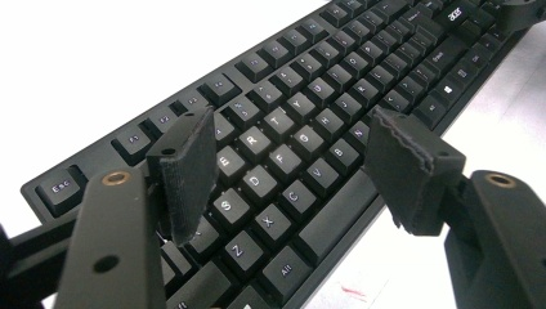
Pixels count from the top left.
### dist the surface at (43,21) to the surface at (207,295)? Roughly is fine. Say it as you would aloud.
two hundred twenty-five millimetres

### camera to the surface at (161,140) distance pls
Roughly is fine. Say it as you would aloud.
eighty-four millimetres

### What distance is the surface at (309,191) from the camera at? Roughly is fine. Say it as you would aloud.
one hundred forty-four millimetres

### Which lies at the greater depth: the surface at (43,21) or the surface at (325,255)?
the surface at (43,21)

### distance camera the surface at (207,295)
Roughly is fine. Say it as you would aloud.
one hundred seventeen millimetres

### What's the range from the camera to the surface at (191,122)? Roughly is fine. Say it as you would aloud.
ninety-six millimetres

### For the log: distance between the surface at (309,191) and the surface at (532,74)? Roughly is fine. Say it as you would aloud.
two hundred forty-seven millimetres

